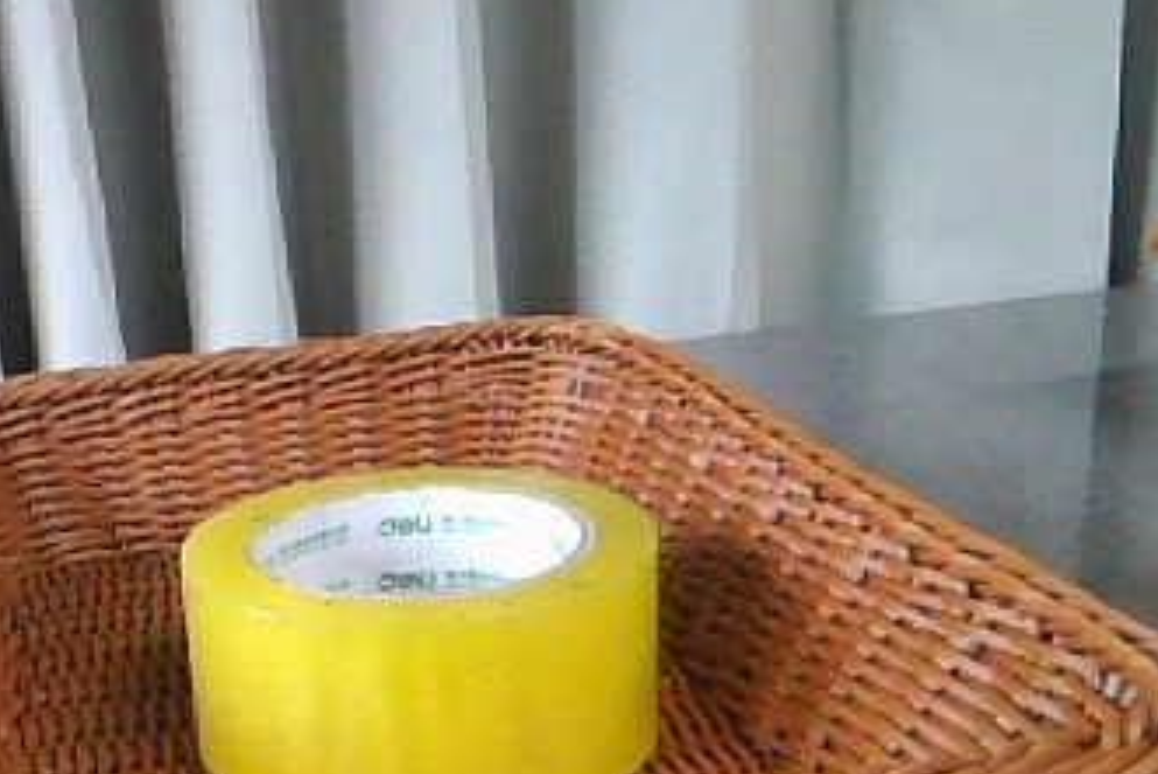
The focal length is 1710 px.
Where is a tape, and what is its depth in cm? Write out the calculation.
Location: (421, 649)
Endpoints: (190, 647), (655, 647)
Size in pixels = 655 - 190 = 465 px
Real size ≈ 10.3 cm
Depth = focal length × real size / size in pixels = 1710 × 10.3 / 465 = 37.9 cm
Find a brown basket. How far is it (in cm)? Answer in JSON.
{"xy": [904, 719], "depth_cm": 34.9}
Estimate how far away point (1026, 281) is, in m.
0.797
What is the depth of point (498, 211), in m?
0.766
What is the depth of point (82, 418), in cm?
53.5
